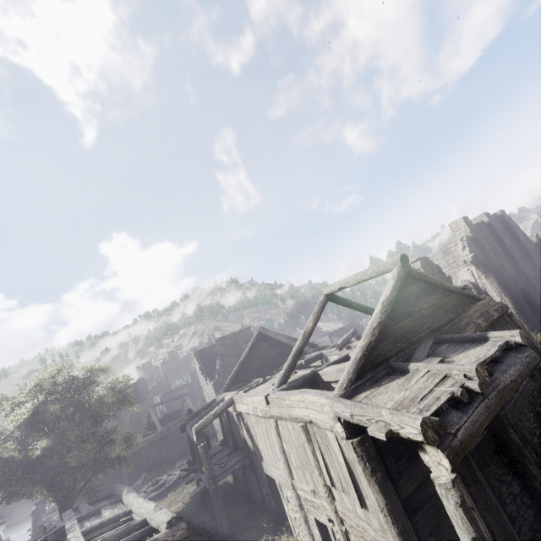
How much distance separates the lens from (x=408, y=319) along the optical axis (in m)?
8.84

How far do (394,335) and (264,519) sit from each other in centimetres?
1038

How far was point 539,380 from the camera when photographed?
6715 millimetres

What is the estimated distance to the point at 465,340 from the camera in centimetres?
795

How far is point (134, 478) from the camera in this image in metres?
28.8

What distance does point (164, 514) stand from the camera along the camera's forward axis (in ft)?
28.7

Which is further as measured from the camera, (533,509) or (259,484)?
(259,484)

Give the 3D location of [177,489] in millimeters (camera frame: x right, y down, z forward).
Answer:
(-7392, 17359, 21406)

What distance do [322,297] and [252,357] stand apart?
961 centimetres

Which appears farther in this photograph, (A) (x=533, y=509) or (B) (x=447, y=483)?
(A) (x=533, y=509)

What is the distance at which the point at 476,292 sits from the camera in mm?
18891

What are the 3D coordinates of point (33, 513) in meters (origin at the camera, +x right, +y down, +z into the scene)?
(-19.96, 20.45, 22.77)

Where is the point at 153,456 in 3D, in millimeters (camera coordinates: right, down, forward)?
(-13180, 20984, 30453)

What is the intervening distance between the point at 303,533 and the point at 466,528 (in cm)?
810

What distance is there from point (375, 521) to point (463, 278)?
20.3 metres

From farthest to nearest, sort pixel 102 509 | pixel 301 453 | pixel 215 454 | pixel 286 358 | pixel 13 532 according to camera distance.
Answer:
pixel 13 532 > pixel 286 358 > pixel 215 454 > pixel 102 509 > pixel 301 453

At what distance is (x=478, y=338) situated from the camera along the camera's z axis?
302 inches

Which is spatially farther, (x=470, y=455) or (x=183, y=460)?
(x=183, y=460)

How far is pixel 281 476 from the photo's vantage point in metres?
10.5

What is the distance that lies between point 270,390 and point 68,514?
1097cm

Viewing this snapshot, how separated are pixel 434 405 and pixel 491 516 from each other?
3973mm

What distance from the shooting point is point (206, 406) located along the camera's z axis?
17.8m

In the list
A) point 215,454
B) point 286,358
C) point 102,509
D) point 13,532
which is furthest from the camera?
point 13,532
